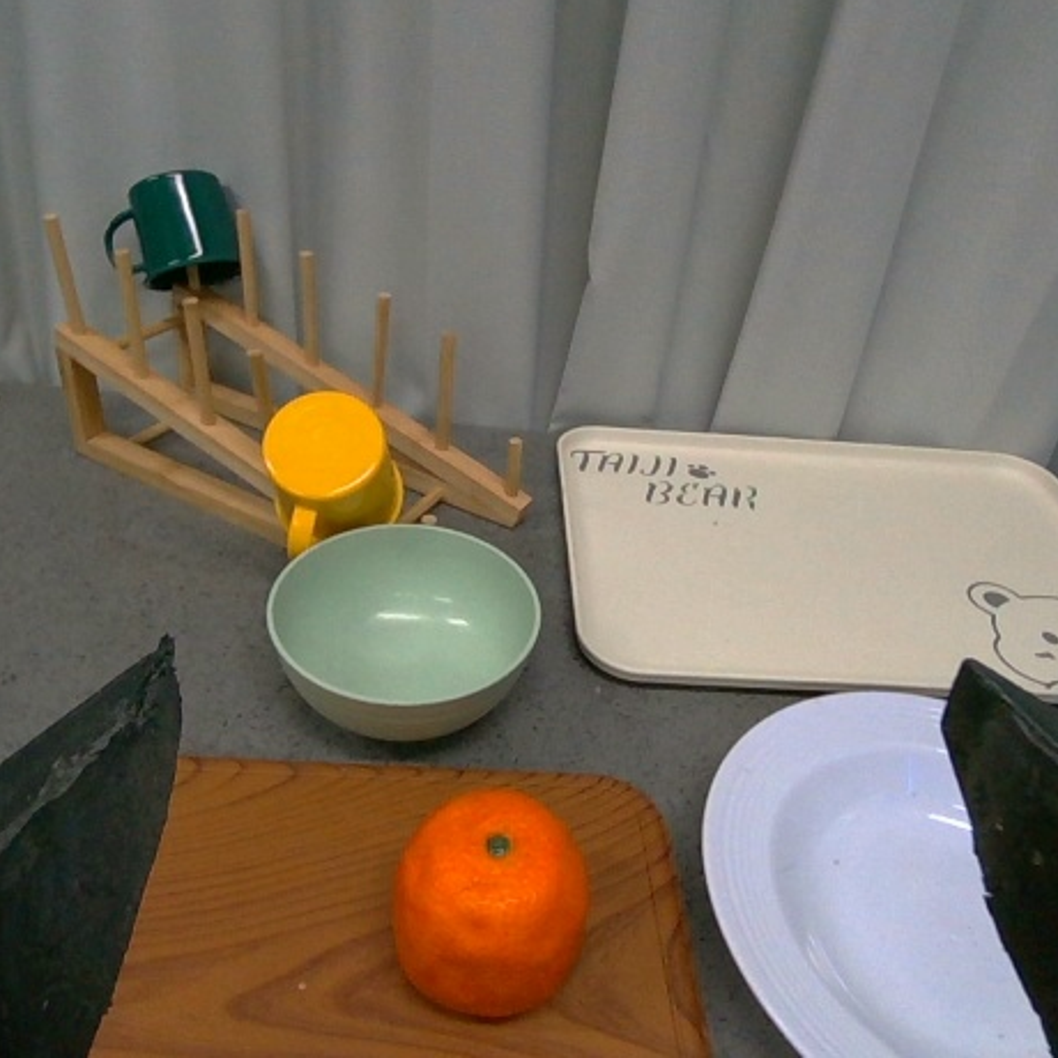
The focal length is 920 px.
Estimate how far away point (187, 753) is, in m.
0.452
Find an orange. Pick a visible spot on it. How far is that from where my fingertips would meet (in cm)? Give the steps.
Where the fingertips would meet: pixel (564, 687), depth ≈ 10.2 cm
Orange: pixel (491, 905), depth ≈ 30.6 cm
Ahead = object depth − fingertip depth = 30.6 − 10.2 = 20.4 cm
Right of the fingertips ≈ -0.4 cm
Down from the fingertips ≈ 11.0 cm
Straight-line distance = √(ahead² + right² + down²) = √(20.4² + (-0.4)² + 11.0²) = 23.2 cm
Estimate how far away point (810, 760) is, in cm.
43.2
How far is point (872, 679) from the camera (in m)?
0.518
